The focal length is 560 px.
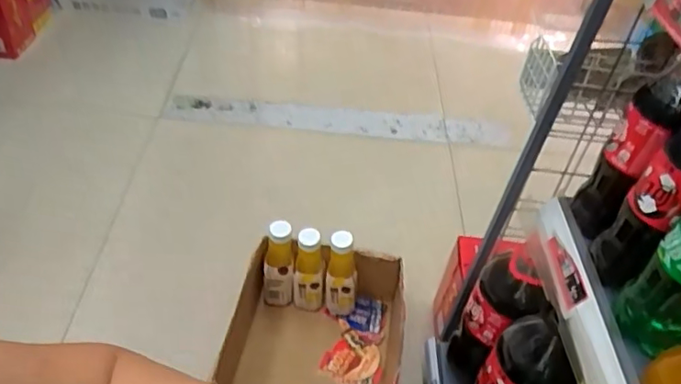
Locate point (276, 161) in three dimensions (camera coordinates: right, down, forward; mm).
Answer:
(-154, -74, 1365)

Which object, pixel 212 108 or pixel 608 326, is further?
pixel 212 108

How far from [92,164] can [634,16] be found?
1.297 metres

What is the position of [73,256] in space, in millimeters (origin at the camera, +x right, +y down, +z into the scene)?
(-631, 153, 1334)

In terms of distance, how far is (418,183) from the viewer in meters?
1.341

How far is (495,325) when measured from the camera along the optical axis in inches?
30.05

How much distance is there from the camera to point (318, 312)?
1109mm

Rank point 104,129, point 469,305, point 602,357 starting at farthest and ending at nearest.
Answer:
point 104,129, point 469,305, point 602,357

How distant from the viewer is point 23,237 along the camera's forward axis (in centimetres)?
136.3

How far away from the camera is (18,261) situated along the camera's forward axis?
4.368 feet

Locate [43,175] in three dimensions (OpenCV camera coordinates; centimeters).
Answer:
(-75.9, -4.3, 144.2)

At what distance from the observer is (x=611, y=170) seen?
62.5 centimetres

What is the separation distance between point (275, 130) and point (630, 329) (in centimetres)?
108.4

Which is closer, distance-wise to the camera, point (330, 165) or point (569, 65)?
point (569, 65)

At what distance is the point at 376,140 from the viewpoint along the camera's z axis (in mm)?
1461

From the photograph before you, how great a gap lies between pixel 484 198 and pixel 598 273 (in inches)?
26.05

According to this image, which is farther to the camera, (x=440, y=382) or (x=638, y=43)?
(x=440, y=382)

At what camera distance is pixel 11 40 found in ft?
5.788

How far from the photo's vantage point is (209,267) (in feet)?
4.300

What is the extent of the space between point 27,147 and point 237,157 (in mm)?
574

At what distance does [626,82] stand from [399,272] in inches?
21.06

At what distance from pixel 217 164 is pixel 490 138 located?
744mm

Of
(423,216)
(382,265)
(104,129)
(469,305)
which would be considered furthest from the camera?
(104,129)
